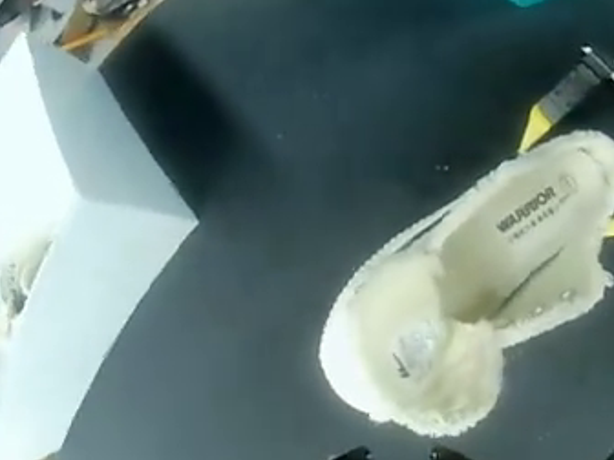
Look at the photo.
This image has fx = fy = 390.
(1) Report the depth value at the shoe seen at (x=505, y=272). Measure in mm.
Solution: The depth is 236mm.
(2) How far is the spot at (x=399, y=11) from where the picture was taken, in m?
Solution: Close to 0.310m.
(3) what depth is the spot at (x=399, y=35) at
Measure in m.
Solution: Close to 0.306m.
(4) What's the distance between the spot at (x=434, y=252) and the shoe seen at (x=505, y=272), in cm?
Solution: About 7.7cm.
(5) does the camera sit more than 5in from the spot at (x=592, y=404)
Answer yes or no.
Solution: Yes
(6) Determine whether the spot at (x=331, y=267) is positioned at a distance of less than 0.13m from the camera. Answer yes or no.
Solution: No
